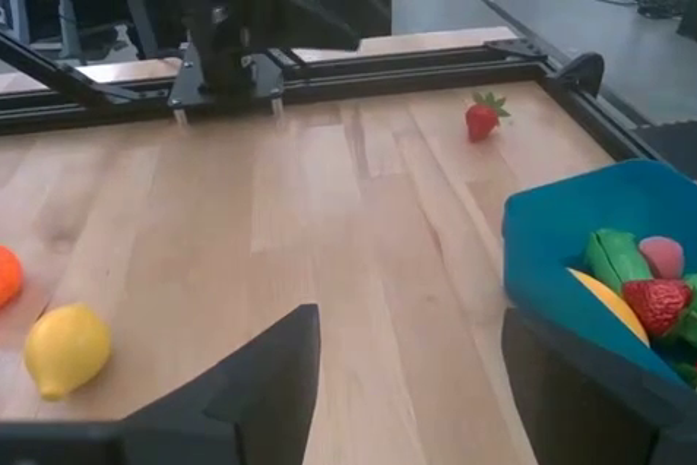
> To have a horizontal scan of the image reach the strawberry at <482, 114> only after the blue tupperware, should it begin at the right or left edge?
right
> If the blue tupperware were pushed a little toward the left edge of the frame, would it get farther from the centre?
no
> Reading the image from its top edge downward, does the strawberry at <482, 114> come before the blue tupperware?
yes
> In OpenGL-style texture coordinates with v = 0 at the bottom of the image, which has the greater v, the strawberry at <482, 114> or the blue tupperware?
the strawberry
